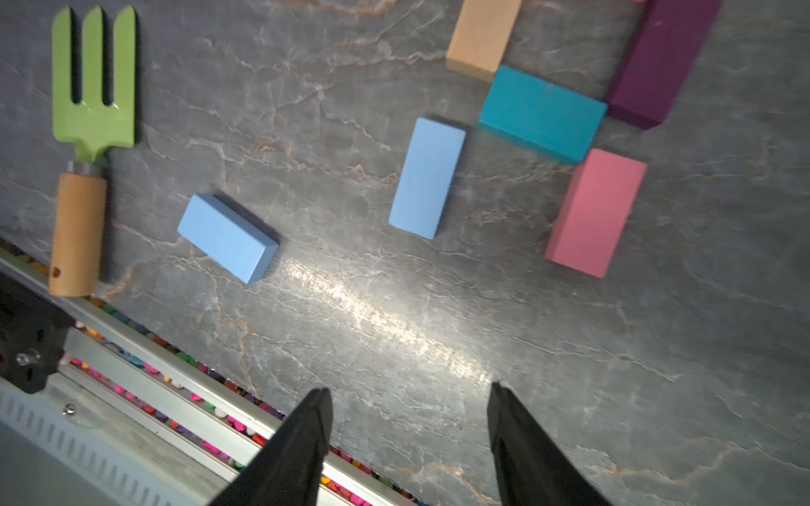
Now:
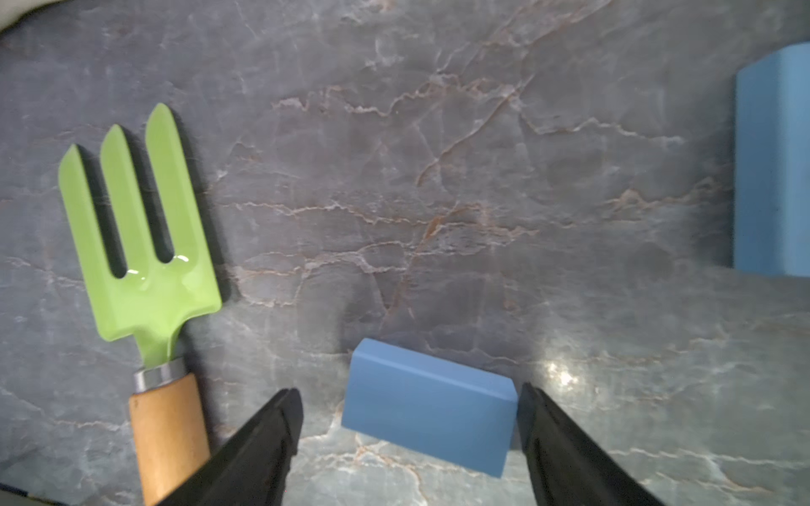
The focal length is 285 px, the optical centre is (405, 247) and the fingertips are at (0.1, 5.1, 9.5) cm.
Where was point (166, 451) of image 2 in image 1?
[74, 210]
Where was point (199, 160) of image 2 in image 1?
[145, 52]
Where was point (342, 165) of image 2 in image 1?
[224, 91]
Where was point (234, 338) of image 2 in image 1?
[137, 169]
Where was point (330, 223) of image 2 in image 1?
[209, 122]
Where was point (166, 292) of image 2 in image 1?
[101, 124]
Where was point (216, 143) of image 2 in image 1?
[157, 46]
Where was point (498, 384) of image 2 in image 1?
[268, 242]
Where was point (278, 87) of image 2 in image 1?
[202, 29]
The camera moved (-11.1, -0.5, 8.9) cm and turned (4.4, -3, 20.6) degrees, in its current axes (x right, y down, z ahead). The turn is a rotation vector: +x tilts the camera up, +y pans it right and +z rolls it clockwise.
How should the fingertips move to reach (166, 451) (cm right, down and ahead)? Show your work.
Same point in image 1: (74, 210)
Lens distortion: small, but non-square pixels can throw off triangulation
Estimated depth: about 10.9 cm
Right of the camera: about -9.2 cm
Down from the camera: about 7.3 cm
Offset = (right, down, depth) - fingertips = (-9.2, 7.3, 10.9) - (0.1, 5.1, 9.5) = (-9.3, 2.2, 1.4) cm
Between the fingers? no
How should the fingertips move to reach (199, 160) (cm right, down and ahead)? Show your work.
Same point in image 1: (145, 52)
Lens distortion: small
Without the rotation = (145, 52) rotated by (-4.4, 3, -20.6) degrees = (136, 181)
Shift in x = 136 - 199 = -63 px
Pixels from centre = 136 - 405 = -269 px
Depth = (focal length * move right - pixels from centre * move ahead) / shift = (285 * (-11.1) - (-269) * 8.9) / (-63) = (-3163.5 - (-2394.1)) / (-63) = -769.4 / (-63) = 12.2 cm
Right of the camera: about -8.9 cm
Down from the camera: about -3.5 cm
Offset = (right, down, depth) - fingertips = (-8.9, -3.5, 12.2) - (0.1, 5.1, 9.5) = (-9.0, -8.6, 2.7) cm
Between the fingers? no
